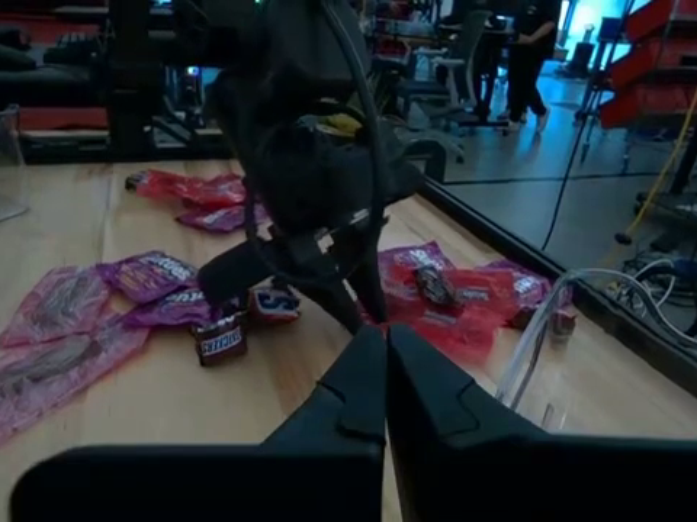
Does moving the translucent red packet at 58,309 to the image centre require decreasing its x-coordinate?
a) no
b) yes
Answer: a
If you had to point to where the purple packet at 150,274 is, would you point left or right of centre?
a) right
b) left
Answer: b
